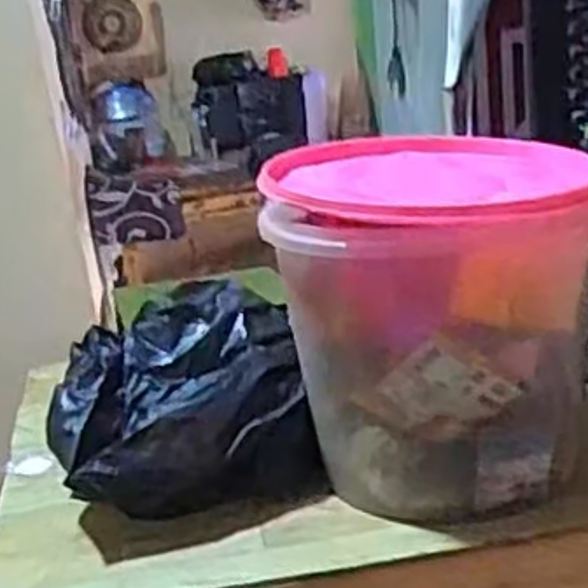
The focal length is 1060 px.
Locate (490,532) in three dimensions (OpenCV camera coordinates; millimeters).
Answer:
(149, 181, 803)

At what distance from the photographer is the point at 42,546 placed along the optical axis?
0.827 metres

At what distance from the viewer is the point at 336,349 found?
0.798 metres

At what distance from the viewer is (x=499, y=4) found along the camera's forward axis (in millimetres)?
1408

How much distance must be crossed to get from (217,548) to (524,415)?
25.4 cm

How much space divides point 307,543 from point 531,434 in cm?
18.7

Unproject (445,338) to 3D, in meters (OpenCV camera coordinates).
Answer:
(0.107, 0.032, 0.757)

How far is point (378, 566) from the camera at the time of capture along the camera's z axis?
79.0cm

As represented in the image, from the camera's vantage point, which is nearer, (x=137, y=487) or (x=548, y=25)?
(x=137, y=487)

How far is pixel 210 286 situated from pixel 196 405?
0.532ft

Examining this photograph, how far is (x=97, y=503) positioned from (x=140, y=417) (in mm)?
92

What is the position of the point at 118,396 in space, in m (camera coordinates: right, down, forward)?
(-0.144, 0.084, 0.857)

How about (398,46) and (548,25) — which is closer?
(548,25)

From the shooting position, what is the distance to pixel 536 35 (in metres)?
1.052

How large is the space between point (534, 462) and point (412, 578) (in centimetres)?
12.5

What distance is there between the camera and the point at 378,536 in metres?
0.802

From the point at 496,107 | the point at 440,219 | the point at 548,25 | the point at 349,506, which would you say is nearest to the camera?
the point at 440,219

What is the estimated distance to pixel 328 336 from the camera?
798 millimetres

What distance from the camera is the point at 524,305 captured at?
771 mm

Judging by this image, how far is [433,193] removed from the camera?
2.797 feet

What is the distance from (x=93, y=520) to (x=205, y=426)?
0.429ft

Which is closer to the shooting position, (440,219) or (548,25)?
(440,219)

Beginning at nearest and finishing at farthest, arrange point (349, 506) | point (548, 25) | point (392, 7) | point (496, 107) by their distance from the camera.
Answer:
point (349, 506) → point (548, 25) → point (496, 107) → point (392, 7)
